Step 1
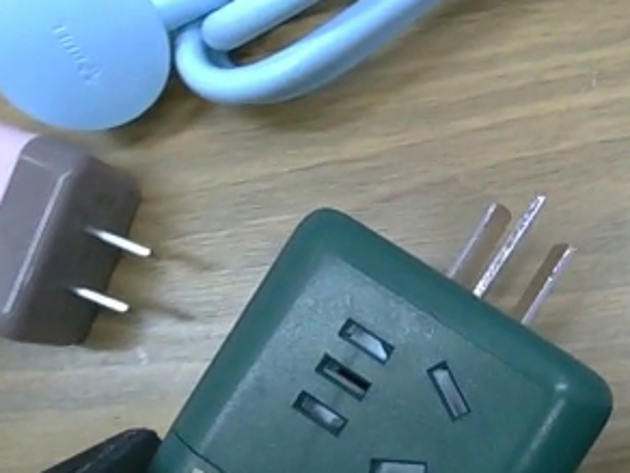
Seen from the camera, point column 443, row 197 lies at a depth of 185 mm.
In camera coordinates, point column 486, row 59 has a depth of 188 mm.
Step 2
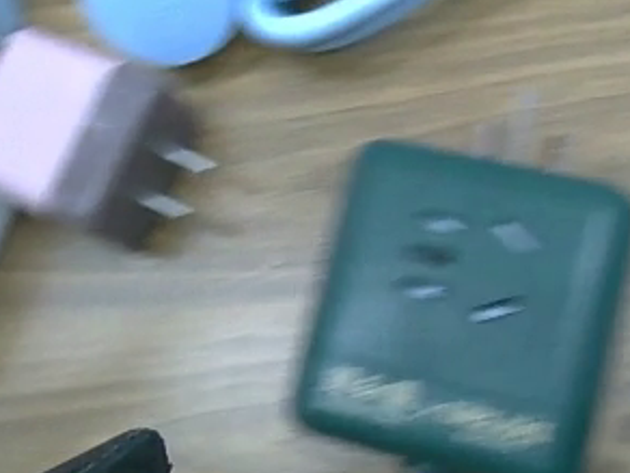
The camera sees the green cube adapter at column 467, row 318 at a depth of 146 mm.
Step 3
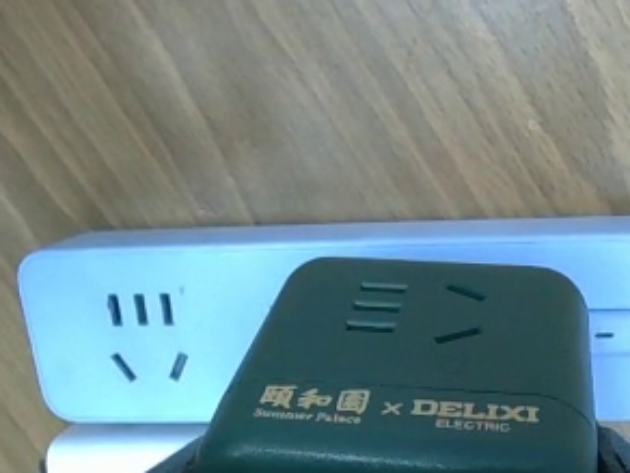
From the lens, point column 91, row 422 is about 218 mm away.
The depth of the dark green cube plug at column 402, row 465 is 111 mm.
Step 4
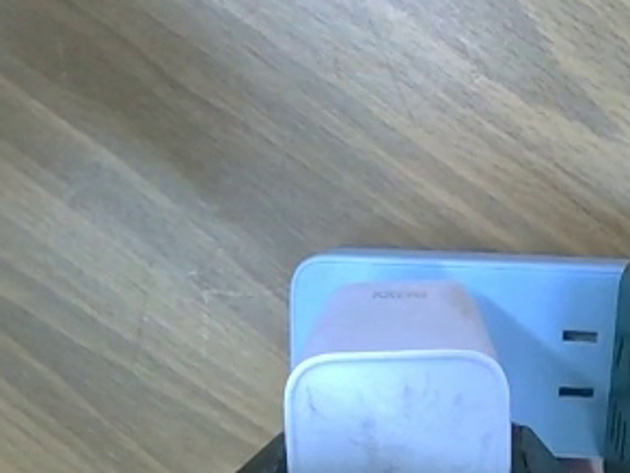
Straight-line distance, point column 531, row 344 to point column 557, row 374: 9 mm.
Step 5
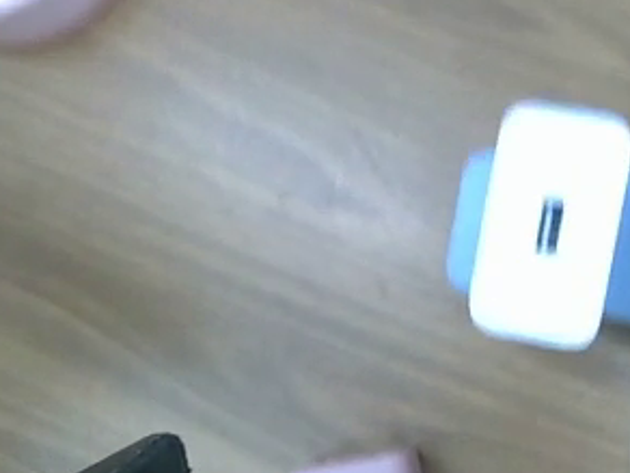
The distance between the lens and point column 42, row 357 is 320 mm.
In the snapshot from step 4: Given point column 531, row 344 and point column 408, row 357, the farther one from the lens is point column 531, row 344.
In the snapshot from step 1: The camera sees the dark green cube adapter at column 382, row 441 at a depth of 119 mm.
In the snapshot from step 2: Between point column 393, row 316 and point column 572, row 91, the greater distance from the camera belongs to point column 572, row 91.
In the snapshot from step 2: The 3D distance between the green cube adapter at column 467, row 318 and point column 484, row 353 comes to 7 mm.
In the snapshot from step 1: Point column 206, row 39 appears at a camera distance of 180 mm.
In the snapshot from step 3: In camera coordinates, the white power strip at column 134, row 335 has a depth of 207 mm.
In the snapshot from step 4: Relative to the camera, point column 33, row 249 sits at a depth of 234 mm.
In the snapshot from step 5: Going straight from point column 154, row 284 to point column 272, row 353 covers 50 mm.
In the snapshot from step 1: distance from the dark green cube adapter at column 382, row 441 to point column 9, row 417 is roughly 115 mm
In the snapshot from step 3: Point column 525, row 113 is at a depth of 205 mm.
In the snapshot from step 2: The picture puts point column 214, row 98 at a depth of 238 mm.
